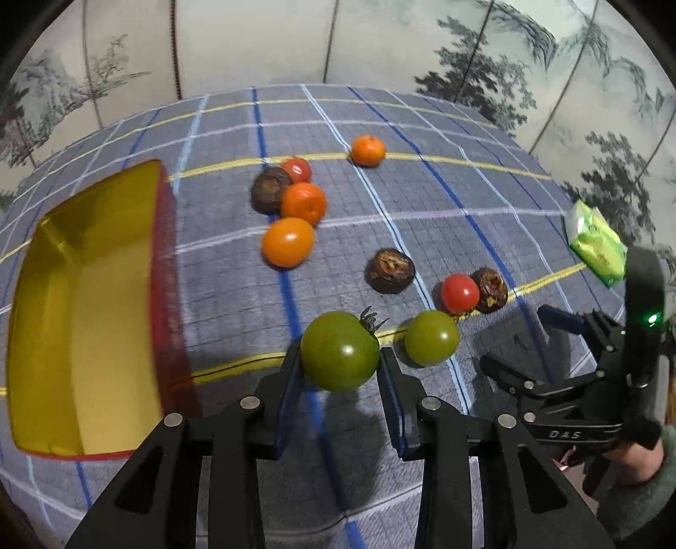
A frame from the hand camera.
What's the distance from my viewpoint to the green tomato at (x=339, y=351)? 10.4 centimeters
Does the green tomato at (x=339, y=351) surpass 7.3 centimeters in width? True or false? False
